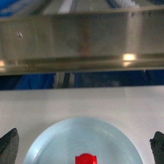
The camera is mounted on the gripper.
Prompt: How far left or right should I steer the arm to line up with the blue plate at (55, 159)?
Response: 3.4 centimeters to the left

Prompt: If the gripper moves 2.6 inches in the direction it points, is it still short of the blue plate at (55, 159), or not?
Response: yes

